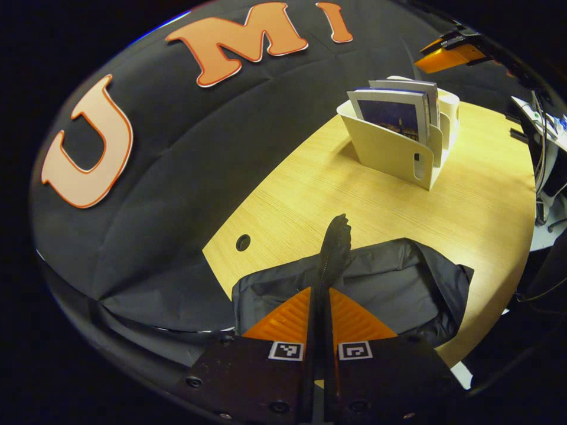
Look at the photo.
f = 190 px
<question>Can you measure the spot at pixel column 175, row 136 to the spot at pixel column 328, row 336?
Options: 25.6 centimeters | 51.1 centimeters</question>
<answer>51.1 centimeters</answer>
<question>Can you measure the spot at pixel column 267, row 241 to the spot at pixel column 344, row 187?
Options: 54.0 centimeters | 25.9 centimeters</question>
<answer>25.9 centimeters</answer>
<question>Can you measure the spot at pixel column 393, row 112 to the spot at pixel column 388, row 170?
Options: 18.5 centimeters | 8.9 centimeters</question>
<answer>18.5 centimeters</answer>
